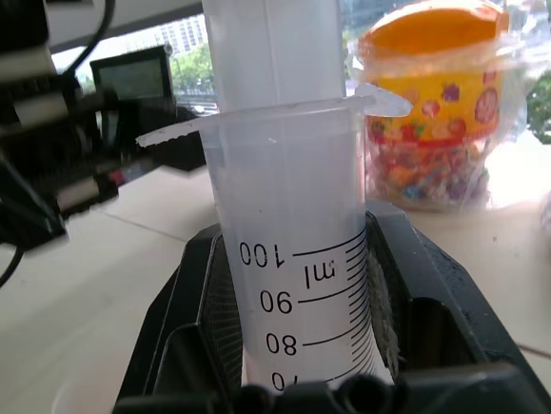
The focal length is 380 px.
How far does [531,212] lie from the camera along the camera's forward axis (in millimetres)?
414

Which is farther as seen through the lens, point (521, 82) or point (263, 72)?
point (521, 82)

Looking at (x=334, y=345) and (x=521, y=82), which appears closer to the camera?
(x=334, y=345)

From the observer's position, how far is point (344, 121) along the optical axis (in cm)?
7.3

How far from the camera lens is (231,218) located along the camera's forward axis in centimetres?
7.9

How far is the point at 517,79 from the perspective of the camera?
1.304 feet

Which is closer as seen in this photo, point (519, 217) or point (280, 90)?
point (280, 90)

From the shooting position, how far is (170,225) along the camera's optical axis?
0.500m

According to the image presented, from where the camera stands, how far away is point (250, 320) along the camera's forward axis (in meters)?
0.082

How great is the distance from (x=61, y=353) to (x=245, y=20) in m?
0.324

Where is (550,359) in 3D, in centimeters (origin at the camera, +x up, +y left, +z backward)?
(-10.0, -18.0, -25.1)

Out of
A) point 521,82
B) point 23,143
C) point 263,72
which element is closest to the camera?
point 263,72

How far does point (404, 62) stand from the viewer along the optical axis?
0.401m

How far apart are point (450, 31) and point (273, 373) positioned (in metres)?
0.409

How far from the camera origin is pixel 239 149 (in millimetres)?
73

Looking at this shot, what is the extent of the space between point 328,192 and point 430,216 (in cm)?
39.2

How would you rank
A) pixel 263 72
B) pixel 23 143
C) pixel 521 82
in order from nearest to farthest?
pixel 263 72 → pixel 23 143 → pixel 521 82

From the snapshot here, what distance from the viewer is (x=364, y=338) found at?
8.7cm

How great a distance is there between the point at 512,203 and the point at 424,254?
43.8cm

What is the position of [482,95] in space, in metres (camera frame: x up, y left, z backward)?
(0.115, -0.213, -0.397)

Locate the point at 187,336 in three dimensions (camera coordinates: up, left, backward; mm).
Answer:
(-21, 14, -61)

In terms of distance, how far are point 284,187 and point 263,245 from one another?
0.49 inches

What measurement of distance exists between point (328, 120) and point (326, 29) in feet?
0.055
